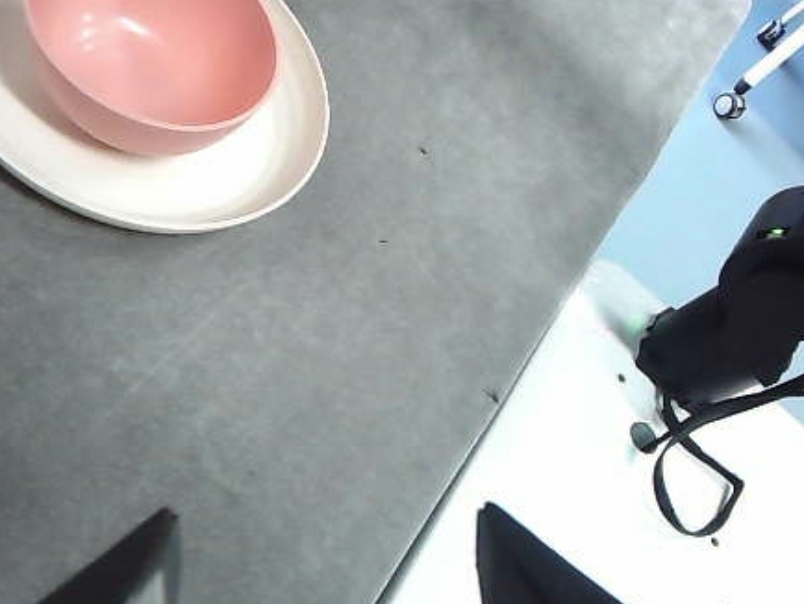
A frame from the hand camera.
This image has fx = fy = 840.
The straight-line distance between the gripper tips and the bowl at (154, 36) is 0.390 metres.
The straight-line distance between the gripper tips and the white plate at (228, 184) is 0.342 metres.
